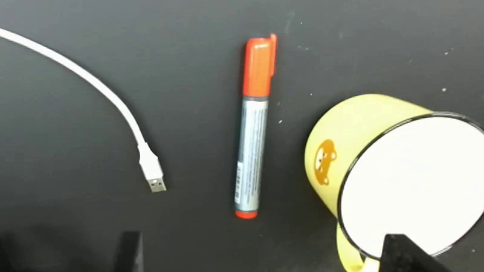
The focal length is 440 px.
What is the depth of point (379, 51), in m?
0.311
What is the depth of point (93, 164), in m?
0.331
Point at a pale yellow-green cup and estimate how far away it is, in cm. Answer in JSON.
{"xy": [354, 142], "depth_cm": 26.3}
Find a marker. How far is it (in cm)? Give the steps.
Pixel: (253, 142)
Opposite edges: (246, 219), (261, 38)
Apparent span = sqrt((261 - 246)^2 + (219 - 38)^2) = 182 px
Physical span: about 13.4 cm
Distance from the camera = focal length * physical span / apparent span = 440 * 13.4 / 182 = 32.4 cm
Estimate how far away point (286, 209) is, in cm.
35.9
